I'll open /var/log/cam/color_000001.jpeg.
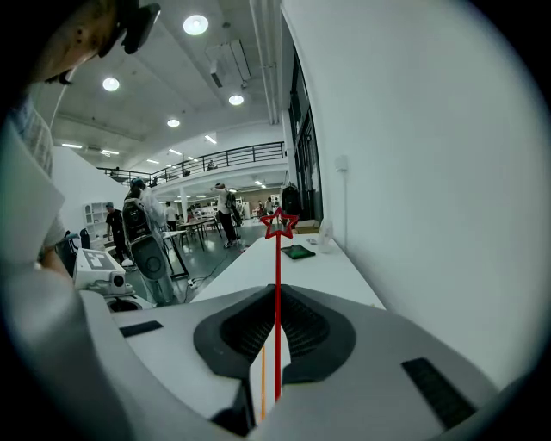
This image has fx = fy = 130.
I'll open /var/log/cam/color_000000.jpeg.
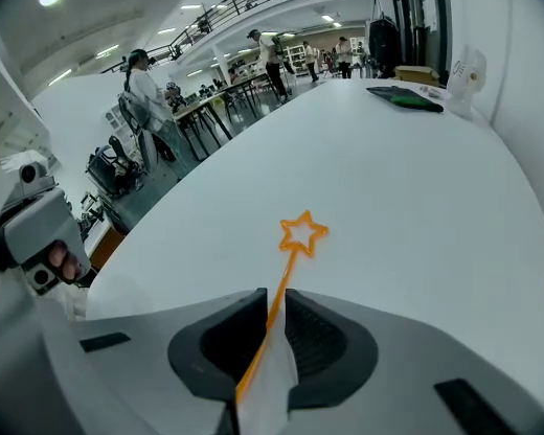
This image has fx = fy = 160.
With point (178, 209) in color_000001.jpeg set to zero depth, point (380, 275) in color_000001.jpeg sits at -4563 mm.
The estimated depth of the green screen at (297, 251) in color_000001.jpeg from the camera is 709 mm.
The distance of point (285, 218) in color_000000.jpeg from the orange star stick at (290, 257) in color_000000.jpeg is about 44 mm.
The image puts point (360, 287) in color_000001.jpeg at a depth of 376 mm.
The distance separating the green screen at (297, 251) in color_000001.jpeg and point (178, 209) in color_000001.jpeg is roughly 6316 mm.
